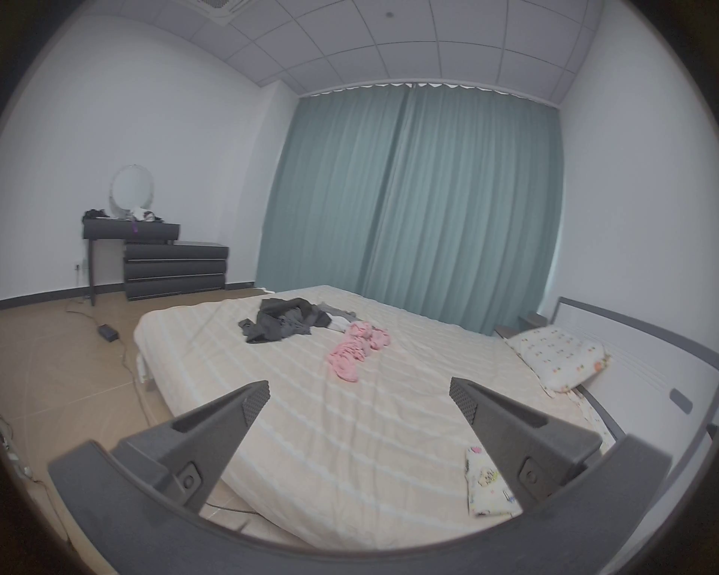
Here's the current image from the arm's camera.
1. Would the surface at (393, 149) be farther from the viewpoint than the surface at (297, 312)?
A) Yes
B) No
A) Yes
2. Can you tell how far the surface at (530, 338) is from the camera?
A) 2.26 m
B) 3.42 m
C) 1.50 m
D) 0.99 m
D) 0.99 m
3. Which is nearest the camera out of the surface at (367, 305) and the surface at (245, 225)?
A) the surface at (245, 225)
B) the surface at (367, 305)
B) the surface at (367, 305)
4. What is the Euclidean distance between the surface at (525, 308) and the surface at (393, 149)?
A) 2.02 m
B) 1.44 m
A) 2.02 m
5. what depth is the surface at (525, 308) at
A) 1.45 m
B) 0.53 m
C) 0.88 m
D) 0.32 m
A) 1.45 m
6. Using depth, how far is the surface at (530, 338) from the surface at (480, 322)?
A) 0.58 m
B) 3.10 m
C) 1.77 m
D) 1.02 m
A) 0.58 m
